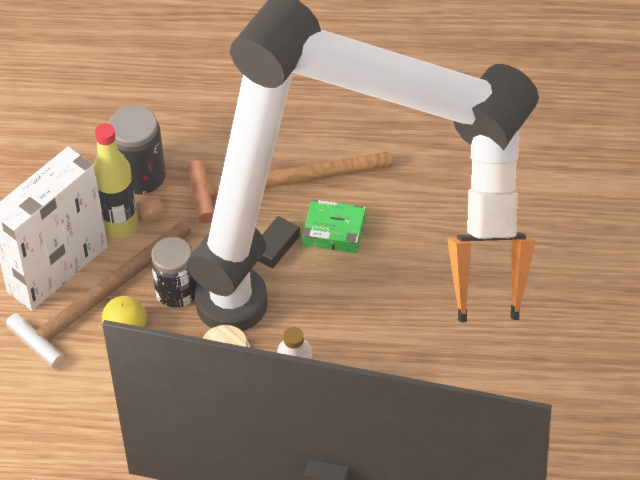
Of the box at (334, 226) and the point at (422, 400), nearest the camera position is the point at (422, 400).
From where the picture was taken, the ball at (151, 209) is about 3.9 m away.
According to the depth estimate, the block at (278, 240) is 3.9 m from the camera.
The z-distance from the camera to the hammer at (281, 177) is 4.0 m.
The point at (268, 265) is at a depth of 3.9 m.
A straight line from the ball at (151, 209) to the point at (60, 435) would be 0.4 m long.
